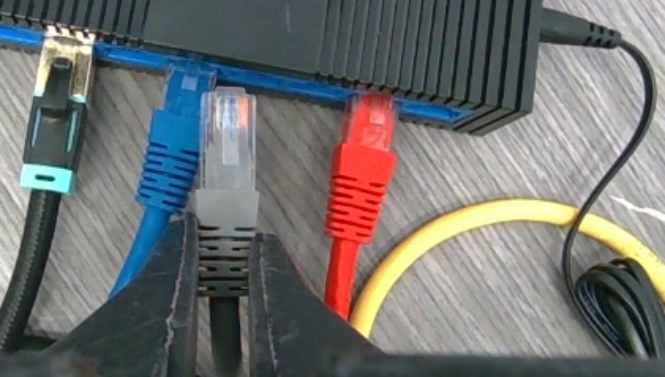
Work out how far the surface at <283, 167> is from the surface at <642, 164>. Report lengths in cm. A rough figure will do. Don't use digits. Answer: ten centimetres
At what distance from the camera does the surface at <659, 152> appear? Report lengths in cm. A rough figure will do. Don't use digits. Answer: twenty centimetres
dist the surface at <11, 371> to the surface at <214, 336>? Report lengths in cm. A rough figure will do. Don't use digits. Answer: ten centimetres
The surface at <247, 215> or the surface at <642, 164>, which one's closer? Answer: the surface at <247, 215>
Tell me how far into the scene the surface at <11, 371> sits, measured from the camera. Report lengths in cm. A rough figure will do. Don't use digits. Answer: three centimetres
Find the depth of the surface at <214, 336>. Report lengths in cm. A rough figure will do. Don't use digits. Answer: thirteen centimetres
What's the distance between the surface at <163, 142> and the surface at <247, 215>? Report lengths in cm. A rough figure will do. Don't use digits. Answer: three centimetres
